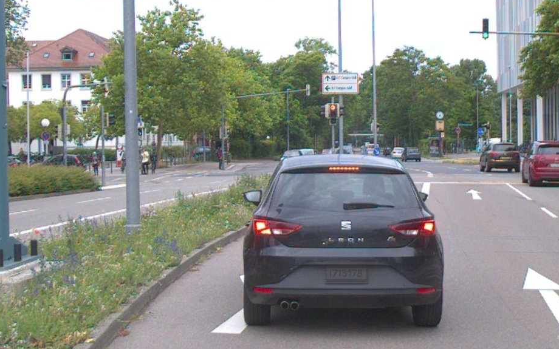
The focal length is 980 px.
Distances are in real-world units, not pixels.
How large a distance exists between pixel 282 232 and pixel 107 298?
1.93 m

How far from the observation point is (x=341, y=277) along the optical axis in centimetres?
752

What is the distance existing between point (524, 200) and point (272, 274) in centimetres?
2043

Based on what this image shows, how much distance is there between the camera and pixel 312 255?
296 inches

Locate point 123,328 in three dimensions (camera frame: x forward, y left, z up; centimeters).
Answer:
(830, 130, -122)

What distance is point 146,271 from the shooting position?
10.5 metres

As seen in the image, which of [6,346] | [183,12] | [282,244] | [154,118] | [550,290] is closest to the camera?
[6,346]

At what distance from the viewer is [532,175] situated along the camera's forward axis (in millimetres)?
34446

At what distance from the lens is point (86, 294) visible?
8.34 m

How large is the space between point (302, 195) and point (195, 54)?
69176 millimetres

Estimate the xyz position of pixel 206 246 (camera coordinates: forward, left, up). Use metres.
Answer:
(14.22, 1.03, -0.99)

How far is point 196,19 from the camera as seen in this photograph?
260ft

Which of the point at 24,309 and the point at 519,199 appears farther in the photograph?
the point at 519,199

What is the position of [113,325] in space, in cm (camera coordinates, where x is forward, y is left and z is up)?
(807, 134, -116)

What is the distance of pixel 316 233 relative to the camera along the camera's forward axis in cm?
756

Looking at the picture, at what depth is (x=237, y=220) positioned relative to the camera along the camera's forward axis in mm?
18058

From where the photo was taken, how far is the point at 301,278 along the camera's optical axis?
24.8 ft

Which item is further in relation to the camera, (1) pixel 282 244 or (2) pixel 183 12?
(2) pixel 183 12

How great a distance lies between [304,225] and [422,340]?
1.40 metres

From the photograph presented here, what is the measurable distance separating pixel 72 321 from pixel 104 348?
1.29 feet

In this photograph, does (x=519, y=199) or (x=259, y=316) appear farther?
(x=519, y=199)

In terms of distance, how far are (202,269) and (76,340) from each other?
5372 millimetres

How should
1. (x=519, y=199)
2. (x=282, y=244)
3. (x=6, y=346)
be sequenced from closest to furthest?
(x=6, y=346)
(x=282, y=244)
(x=519, y=199)
